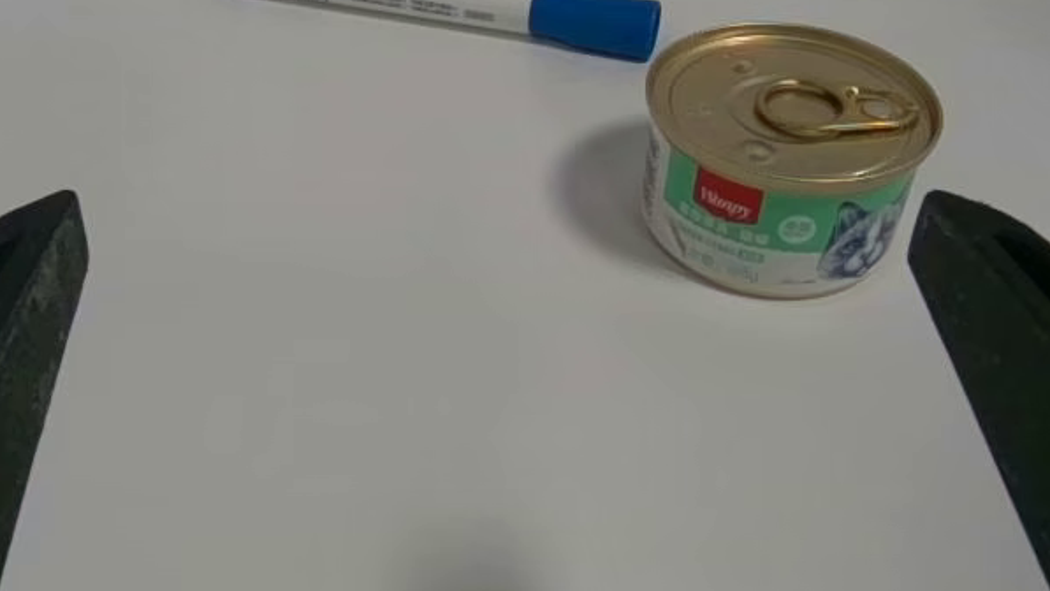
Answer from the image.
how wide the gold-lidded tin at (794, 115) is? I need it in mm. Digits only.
57
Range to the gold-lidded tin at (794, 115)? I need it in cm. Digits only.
25.6
